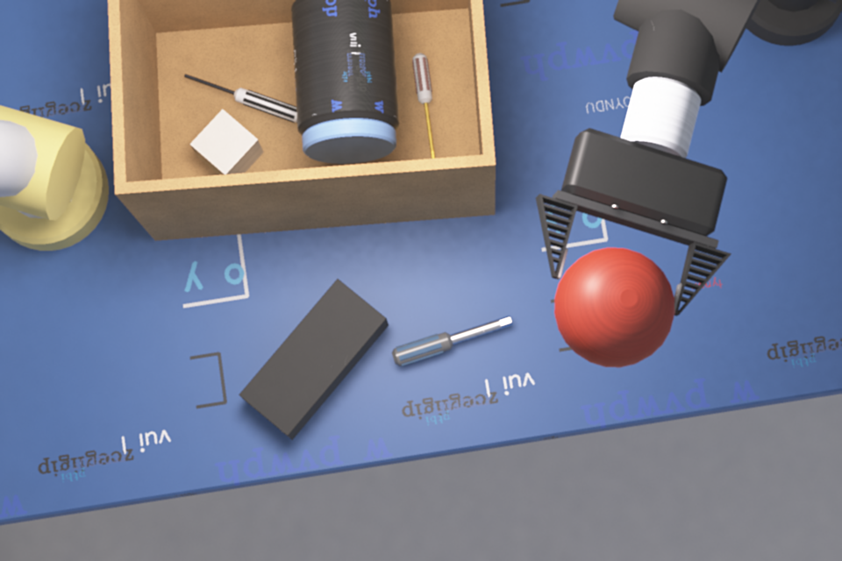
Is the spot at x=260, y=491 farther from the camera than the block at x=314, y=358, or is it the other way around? the spot at x=260, y=491
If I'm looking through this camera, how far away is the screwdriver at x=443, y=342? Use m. around 1.51 m
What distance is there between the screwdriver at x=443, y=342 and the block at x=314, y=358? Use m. around 0.11 m
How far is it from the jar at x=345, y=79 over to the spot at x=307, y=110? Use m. around 0.04 m
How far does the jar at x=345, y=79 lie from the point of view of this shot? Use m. around 1.42 m
